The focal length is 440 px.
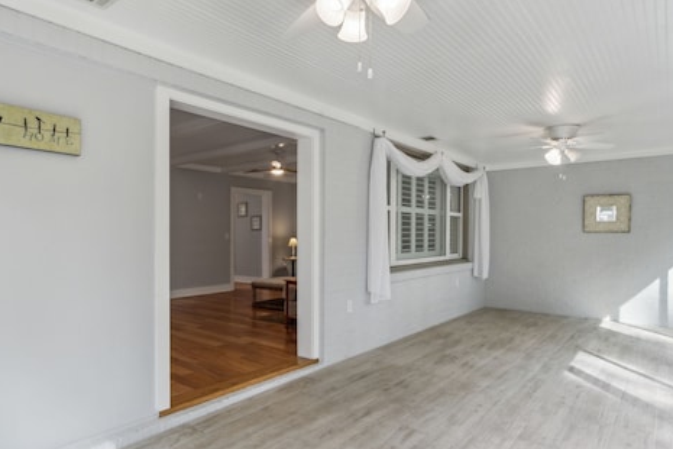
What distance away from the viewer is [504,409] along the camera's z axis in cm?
326

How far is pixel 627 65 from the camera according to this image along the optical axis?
3318 millimetres

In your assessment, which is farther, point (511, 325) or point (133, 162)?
point (511, 325)

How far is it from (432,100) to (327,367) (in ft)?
8.46

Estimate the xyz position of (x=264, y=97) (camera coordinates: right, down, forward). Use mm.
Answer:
(-582, -995, 3432)

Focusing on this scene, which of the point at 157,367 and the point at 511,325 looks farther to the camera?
the point at 511,325

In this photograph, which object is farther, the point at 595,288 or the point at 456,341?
the point at 595,288

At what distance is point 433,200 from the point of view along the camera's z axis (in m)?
6.63

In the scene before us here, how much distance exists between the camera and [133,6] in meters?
2.21

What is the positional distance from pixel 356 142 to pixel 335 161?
444 millimetres

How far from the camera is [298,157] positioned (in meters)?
4.07

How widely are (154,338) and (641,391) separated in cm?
378

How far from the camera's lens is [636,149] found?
645 centimetres

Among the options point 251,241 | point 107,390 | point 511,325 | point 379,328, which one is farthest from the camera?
point 251,241

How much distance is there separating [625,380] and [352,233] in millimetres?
2652

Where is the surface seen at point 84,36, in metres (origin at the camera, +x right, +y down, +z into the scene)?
(-1.38, -1.03, 2.29)

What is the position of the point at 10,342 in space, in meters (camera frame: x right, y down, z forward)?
(-1.59, 0.58, 1.95)

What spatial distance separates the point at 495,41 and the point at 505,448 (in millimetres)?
2435

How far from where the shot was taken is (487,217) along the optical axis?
7188mm

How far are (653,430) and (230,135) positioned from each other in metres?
4.90

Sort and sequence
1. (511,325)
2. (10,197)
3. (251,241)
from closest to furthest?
(10,197) < (511,325) < (251,241)

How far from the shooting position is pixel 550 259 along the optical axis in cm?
713

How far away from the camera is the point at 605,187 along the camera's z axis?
6.75m
